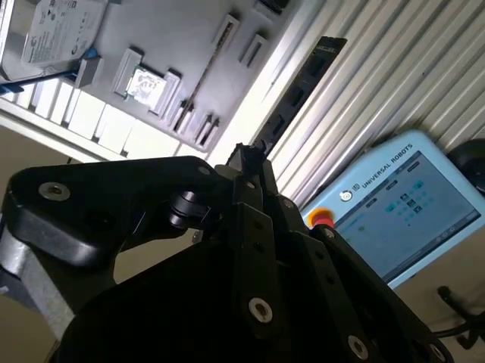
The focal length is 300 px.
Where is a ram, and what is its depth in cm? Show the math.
Location: (301, 84)
Edge pixels: (264, 140), (335, 38)
Apparent size = sqrt((335 - 264)**2 + (140 - 38)**2) = 124 px
True size ~ 5.8 cm
Distance from the camera = focal length * true size / apparent size = 300 * 5.8 / 124 = 14.0 cm
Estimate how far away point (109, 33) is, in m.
0.325
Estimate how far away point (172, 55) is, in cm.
33.9
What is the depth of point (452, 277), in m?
1.689
